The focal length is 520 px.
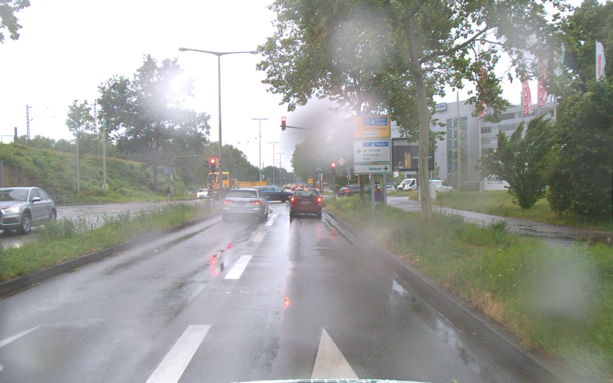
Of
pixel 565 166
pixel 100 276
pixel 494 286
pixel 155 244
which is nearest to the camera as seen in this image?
pixel 494 286

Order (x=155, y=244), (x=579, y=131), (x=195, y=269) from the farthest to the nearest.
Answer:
(x=579, y=131)
(x=155, y=244)
(x=195, y=269)

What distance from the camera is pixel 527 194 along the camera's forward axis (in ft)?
88.1

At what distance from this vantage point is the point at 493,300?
229 inches

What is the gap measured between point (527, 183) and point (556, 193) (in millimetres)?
5907

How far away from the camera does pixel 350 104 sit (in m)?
31.1

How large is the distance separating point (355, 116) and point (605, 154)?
12644 millimetres

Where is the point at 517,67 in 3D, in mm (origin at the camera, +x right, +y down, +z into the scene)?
(6082, -3386, 15197)

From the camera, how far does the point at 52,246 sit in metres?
10.7

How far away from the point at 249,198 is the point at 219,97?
14483mm

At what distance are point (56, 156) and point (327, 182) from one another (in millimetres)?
51378

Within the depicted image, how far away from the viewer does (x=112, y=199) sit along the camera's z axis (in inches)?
2233

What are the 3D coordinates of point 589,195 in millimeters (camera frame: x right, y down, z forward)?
(9949, 231, 18441)

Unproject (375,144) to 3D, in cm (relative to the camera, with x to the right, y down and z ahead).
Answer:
(333, -217, 2685)

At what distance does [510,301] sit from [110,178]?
7348 centimetres

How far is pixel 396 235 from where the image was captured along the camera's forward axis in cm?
1306

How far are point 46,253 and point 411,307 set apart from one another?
20097 millimetres

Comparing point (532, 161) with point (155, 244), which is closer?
point (155, 244)

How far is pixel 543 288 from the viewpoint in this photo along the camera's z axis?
5.79m

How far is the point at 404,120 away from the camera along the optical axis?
30901mm

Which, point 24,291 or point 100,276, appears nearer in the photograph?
point 24,291

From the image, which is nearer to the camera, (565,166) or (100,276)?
(100,276)

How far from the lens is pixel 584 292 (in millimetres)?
5195
